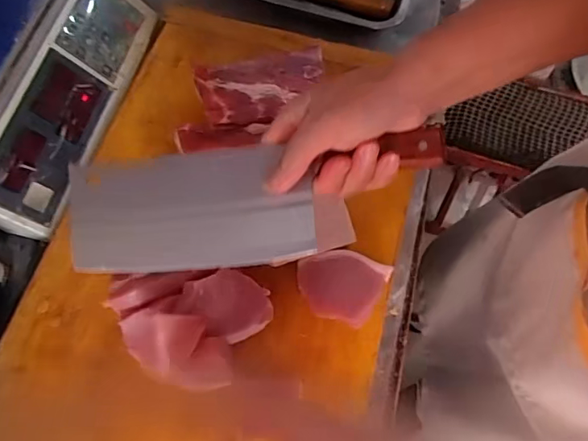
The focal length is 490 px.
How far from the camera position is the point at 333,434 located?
1.104ft

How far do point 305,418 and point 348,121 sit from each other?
0.28 metres

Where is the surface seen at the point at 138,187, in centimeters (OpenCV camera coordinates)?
(-12.8, -2.8, 40.0)

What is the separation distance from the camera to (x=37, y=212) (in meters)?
0.52

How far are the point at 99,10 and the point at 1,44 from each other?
12.5 centimetres

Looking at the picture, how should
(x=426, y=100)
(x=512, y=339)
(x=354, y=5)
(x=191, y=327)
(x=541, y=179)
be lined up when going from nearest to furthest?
(x=426, y=100), (x=191, y=327), (x=541, y=179), (x=512, y=339), (x=354, y=5)

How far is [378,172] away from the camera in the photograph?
1.221ft

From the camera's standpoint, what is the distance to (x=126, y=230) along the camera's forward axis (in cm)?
39.9

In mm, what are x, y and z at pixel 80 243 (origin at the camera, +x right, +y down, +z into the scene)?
(-172, 19, 392)

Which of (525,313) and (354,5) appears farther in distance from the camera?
(354,5)

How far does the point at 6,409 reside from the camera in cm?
43.9

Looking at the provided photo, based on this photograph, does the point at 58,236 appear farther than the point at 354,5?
No

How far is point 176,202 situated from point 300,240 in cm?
10.6

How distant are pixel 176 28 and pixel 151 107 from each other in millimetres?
123

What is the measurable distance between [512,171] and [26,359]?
1.08 metres

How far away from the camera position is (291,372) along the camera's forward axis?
1.548ft

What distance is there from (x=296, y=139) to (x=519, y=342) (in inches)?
13.00

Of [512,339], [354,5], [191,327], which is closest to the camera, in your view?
[191,327]

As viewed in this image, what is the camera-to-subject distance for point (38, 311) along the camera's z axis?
476mm

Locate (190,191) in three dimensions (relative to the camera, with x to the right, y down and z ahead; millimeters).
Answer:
(-84, -23, 396)

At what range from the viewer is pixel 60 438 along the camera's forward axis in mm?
440

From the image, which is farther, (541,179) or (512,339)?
(512,339)

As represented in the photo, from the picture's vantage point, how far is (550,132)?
1.18m
